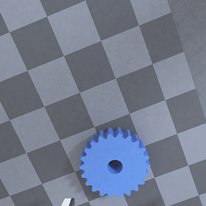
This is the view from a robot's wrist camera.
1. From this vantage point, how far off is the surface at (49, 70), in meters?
0.165 meters
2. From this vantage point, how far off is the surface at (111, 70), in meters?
0.164 meters
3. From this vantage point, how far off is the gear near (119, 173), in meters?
0.165 meters
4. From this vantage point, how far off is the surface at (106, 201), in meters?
0.185 meters
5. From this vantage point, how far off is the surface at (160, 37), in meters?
0.158 meters
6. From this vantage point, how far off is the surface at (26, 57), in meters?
0.163 meters
